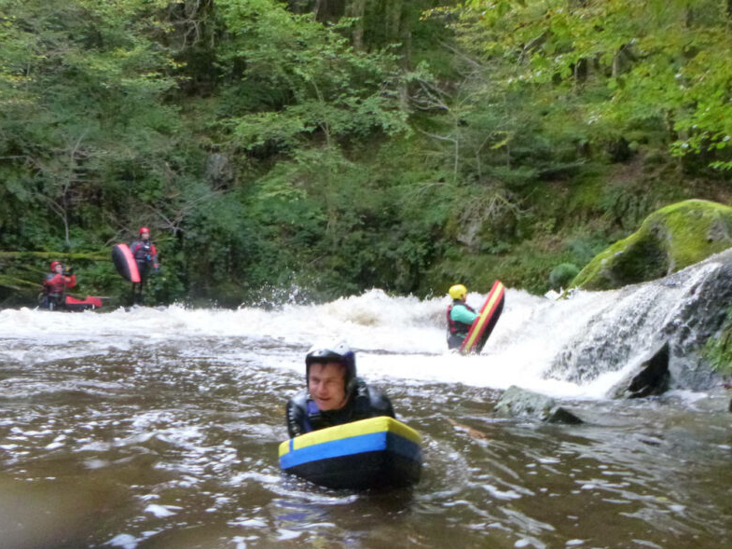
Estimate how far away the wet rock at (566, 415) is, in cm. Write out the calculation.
Opposite edges: (544, 418), (584, 422)
Real size: about 30.1 cm
Size in the image = sqrt((584 - 544)^2 + (422 - 418)^2) = 40 px
Focal length: about 760 px
Distance from the camera = focal length * real size / size in the image = 760 * 30.1 / 40 = 571.9 cm
